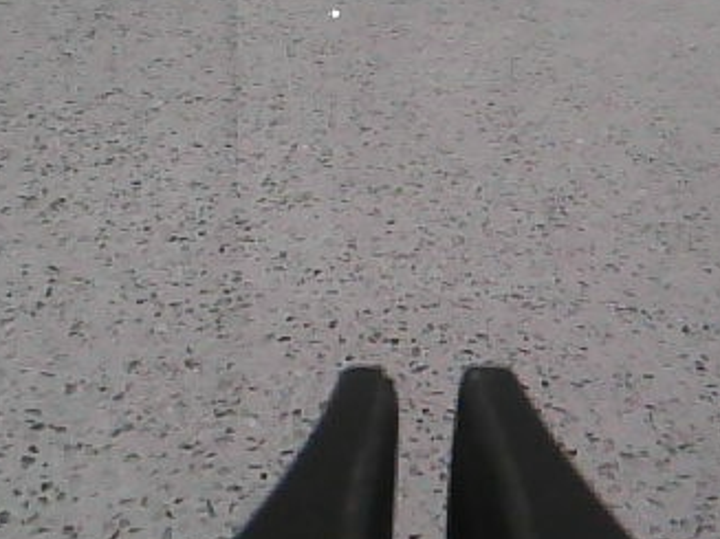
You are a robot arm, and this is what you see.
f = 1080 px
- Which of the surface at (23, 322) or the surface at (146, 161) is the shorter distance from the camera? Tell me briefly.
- The surface at (23, 322) is nearer the lens.
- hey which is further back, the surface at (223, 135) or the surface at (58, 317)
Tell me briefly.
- That would be the surface at (223, 135).
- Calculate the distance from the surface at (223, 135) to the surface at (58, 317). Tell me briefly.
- roughly 10.3 centimetres
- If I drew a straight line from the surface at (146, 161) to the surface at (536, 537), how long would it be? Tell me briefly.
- ~25.9 centimetres
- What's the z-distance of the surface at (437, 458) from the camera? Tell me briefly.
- Approximately 22.7 centimetres.
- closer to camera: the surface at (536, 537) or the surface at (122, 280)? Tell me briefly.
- The surface at (536, 537) is closest.
